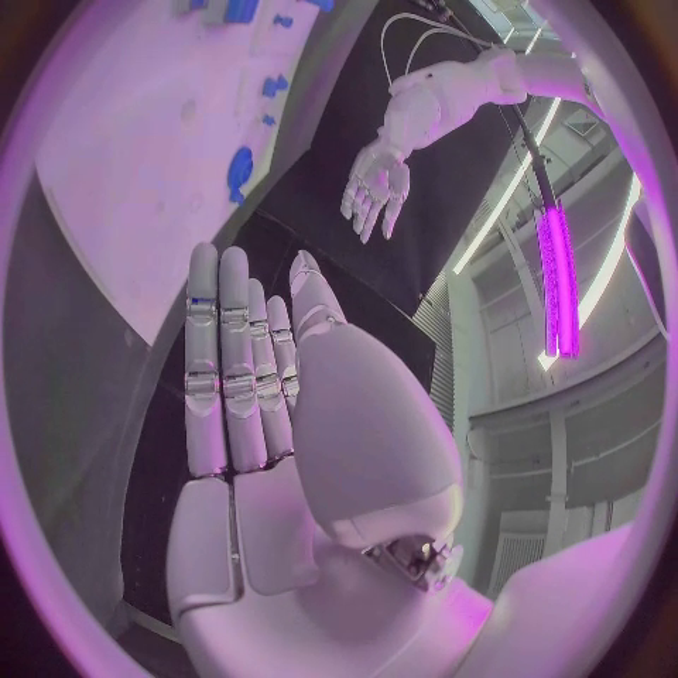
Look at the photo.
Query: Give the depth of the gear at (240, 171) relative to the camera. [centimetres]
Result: 22.9 cm.
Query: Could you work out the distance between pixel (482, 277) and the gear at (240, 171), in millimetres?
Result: 3328 mm.
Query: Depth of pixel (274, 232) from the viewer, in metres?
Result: 0.917 m.
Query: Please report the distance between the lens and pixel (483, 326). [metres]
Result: 2.181 m.
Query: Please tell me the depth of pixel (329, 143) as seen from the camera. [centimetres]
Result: 64.5 cm.
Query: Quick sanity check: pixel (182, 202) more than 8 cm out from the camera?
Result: Yes.
